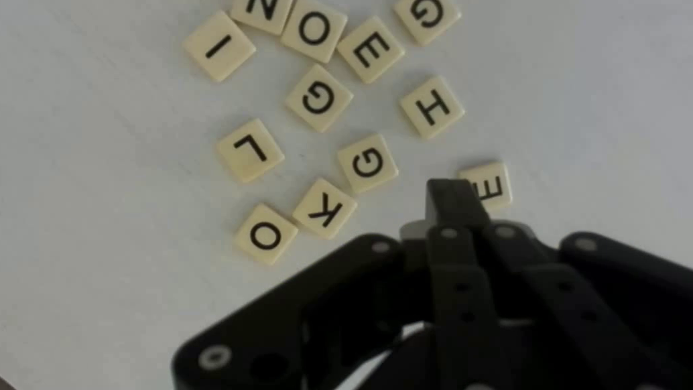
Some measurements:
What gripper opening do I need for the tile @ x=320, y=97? Approximately 1.9 centimeters.
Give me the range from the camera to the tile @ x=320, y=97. 18.0 centimeters or so.
